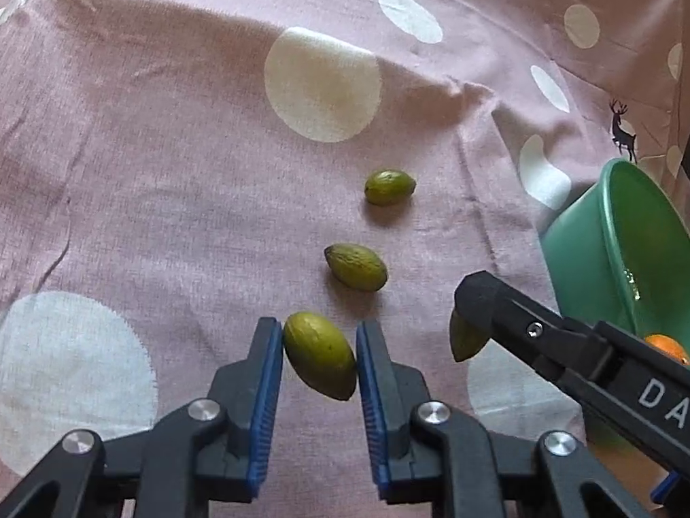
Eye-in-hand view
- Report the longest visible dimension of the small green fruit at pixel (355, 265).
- about 1 inch
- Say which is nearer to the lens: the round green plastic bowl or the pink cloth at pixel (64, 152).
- the pink cloth
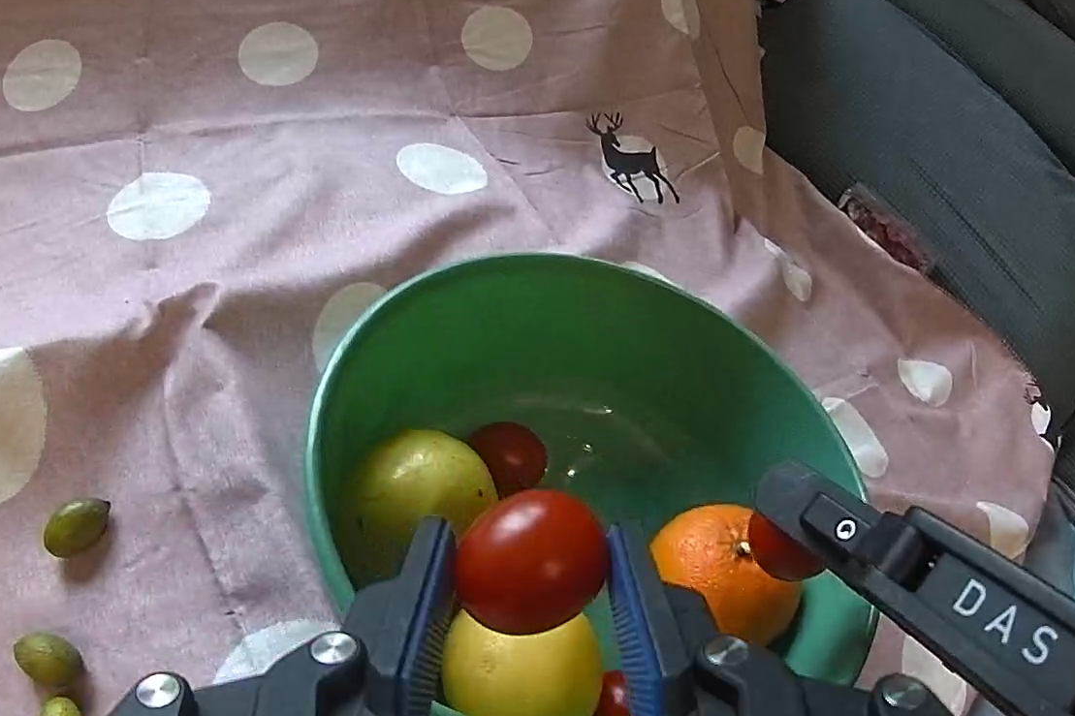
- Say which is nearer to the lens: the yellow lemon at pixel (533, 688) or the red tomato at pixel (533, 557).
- the red tomato
